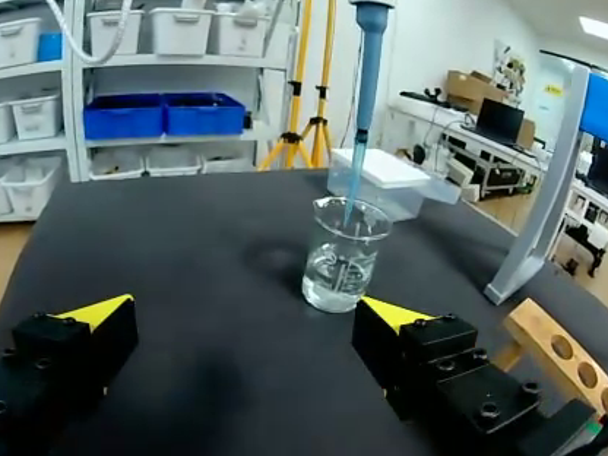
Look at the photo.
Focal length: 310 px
Q: Measure how far the surface at <249, 51> and the surface at <369, 417> are from each other. Answer in m. Number only.
A: 1.653
Q: Find the distance between the surface at <57, 279> and the camera. Answer in m. Number only.
A: 0.215
Q: The surface at <307, 69> is further than the surface at <329, 352> by how much, in m? Number only.
A: 1.849
Q: Check whether the surface at <187, 19> lies at a greater depth than the surface at <249, 51>. Write 1 for yes and 0 for no.
A: 0
Q: In three-dimensional space, how far apart are the surface at <333, 41> and the surface at <187, 19>, in m? Number only.
A: 1.327
